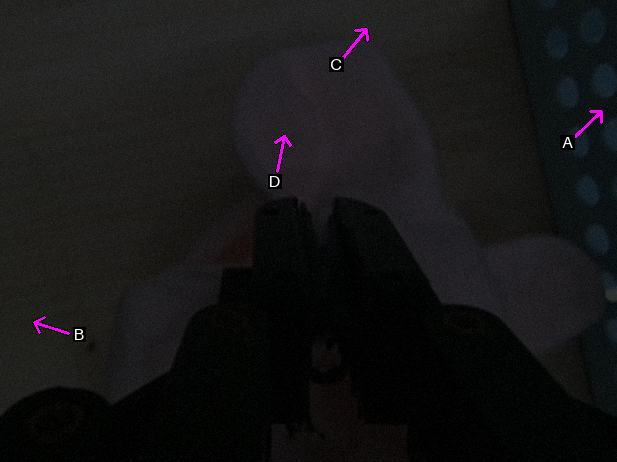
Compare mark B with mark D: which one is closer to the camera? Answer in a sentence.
Mark B and mark D differ in depth, and the closer of them is mark D.

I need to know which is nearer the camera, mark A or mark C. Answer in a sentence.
Weighing mark A against mark C for camera distance, the nearer is mark A.

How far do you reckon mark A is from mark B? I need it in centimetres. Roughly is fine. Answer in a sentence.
The direct distance between mark A and mark B works out to 18 cm.

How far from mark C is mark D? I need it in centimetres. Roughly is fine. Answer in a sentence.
The estimated distance from mark C to mark D is 6 cm.

